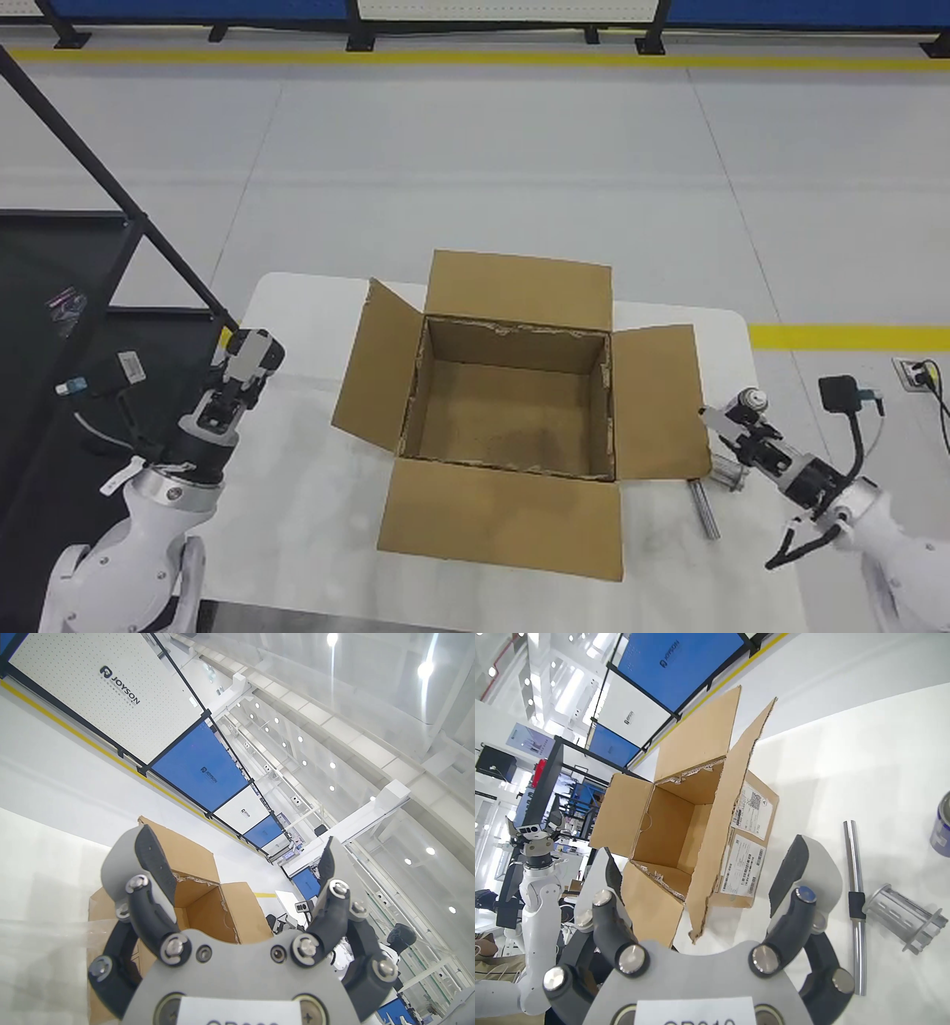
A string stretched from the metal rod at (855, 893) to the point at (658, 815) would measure eighteen inches.
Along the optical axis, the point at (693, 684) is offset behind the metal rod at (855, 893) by eighty inches.
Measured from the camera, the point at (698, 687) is ninety inches away.
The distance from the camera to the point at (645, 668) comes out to eighty-four inches.
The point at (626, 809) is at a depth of twenty inches.
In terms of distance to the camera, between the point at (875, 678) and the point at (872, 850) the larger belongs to the point at (875, 678).
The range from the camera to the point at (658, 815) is twenty inches.
